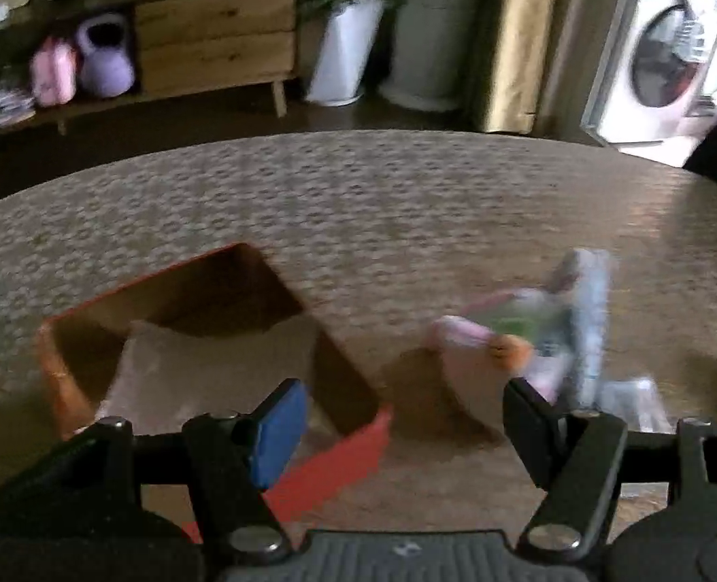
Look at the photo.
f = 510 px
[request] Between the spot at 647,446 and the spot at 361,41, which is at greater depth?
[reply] the spot at 361,41
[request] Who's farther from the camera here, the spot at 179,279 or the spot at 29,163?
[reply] the spot at 29,163
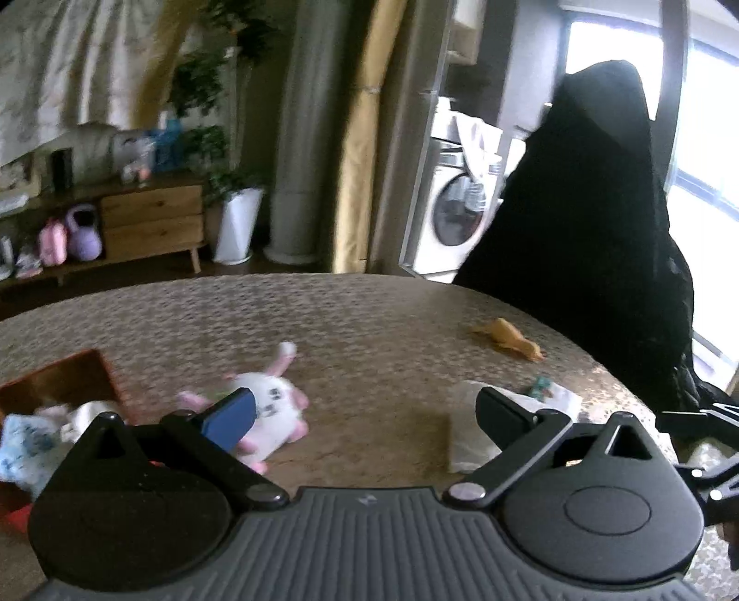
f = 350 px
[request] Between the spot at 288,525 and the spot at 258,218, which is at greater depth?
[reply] the spot at 258,218
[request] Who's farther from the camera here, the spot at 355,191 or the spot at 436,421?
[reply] the spot at 355,191
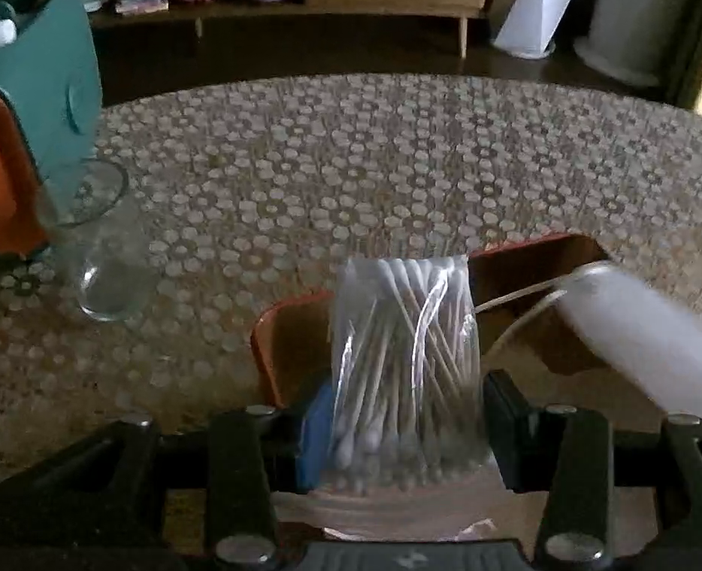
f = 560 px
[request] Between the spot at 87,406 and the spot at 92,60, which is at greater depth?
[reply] the spot at 92,60
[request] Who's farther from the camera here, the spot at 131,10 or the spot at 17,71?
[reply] the spot at 131,10
